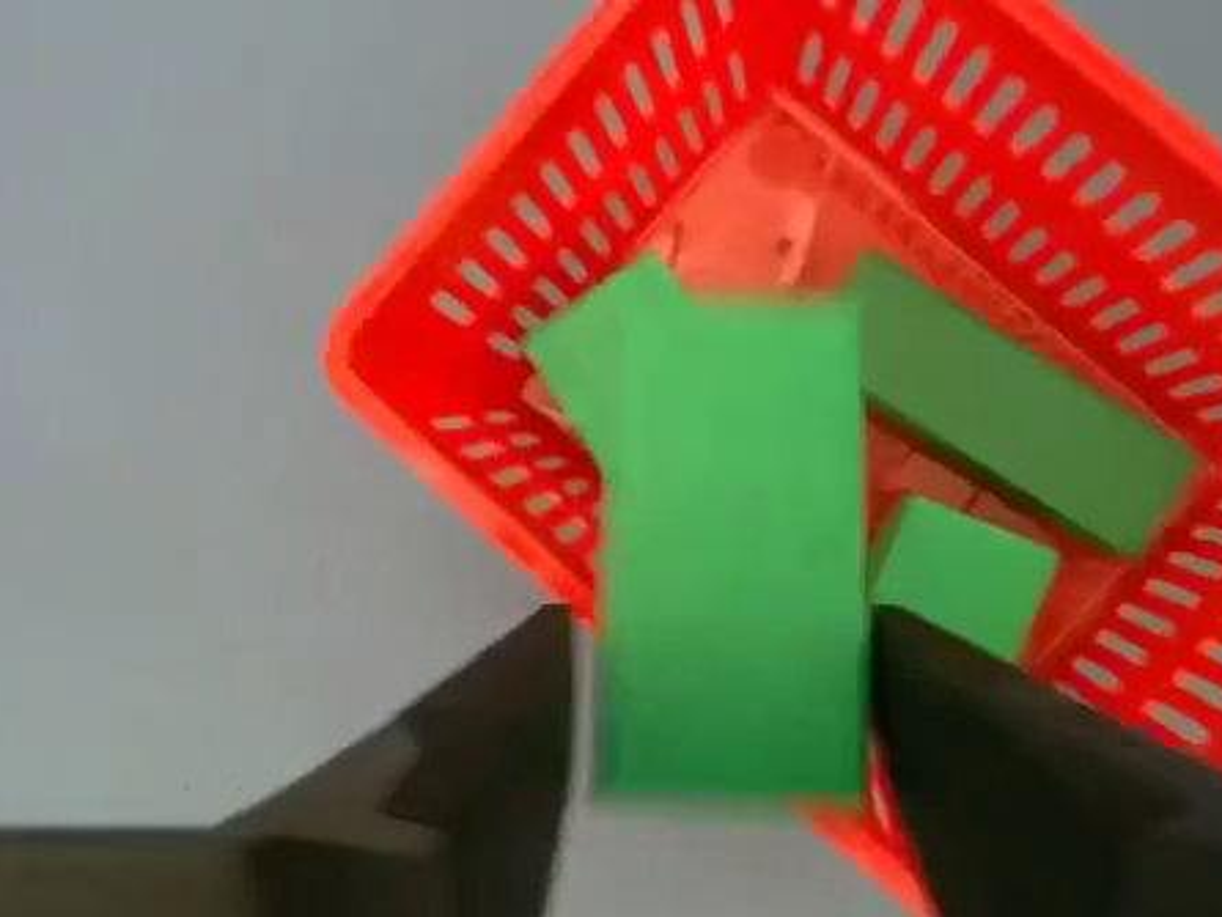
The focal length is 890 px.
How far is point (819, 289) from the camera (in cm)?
18.4
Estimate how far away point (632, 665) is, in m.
0.09
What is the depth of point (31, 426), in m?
0.20
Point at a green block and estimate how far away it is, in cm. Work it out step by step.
Position in the image: (987, 402)
Edge pixels: (968, 464), (1035, 354)
Apparent size = sqrt((1035 - 968)^2 + (464 - 354)^2) = 129 px
Real size ≈ 2.4 cm
Depth = focal length * real size / apparent size = 890 * 2.4 / 129 = 16.6 cm
